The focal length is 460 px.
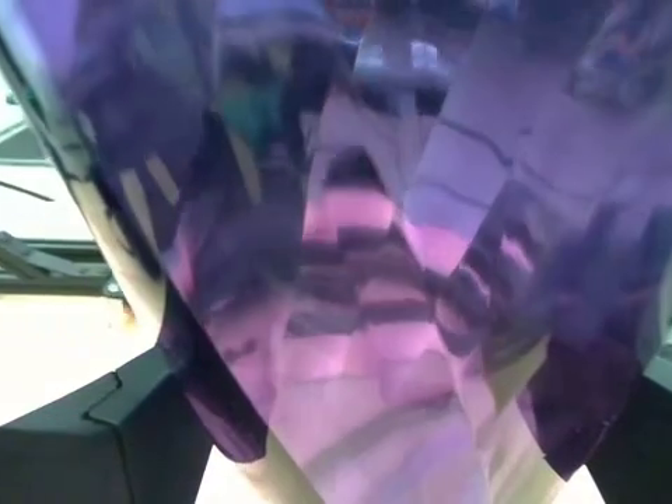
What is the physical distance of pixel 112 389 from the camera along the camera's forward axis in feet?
0.225

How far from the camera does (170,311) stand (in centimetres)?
6.8

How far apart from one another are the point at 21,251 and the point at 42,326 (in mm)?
77

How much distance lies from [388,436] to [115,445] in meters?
0.040

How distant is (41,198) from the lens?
2.081 feet

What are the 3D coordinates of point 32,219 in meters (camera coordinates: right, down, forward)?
(-0.383, -0.042, 0.586)

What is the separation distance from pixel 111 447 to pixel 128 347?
1.276 feet

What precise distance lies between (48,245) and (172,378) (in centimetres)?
51.4

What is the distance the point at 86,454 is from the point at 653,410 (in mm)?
83

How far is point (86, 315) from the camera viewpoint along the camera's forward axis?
1.458 feet

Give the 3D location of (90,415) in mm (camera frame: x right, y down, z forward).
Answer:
(-33, 22, 61)

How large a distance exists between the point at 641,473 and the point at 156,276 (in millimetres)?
85

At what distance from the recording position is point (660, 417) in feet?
0.228

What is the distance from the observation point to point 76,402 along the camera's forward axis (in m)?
0.065

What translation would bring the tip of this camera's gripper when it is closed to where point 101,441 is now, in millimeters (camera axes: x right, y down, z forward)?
(-45, 4, -51)

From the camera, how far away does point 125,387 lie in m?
0.069

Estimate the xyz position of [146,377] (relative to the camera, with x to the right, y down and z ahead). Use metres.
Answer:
(-0.030, 0.020, 0.073)

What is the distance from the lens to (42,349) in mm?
408

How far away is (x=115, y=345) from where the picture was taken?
1.356 feet
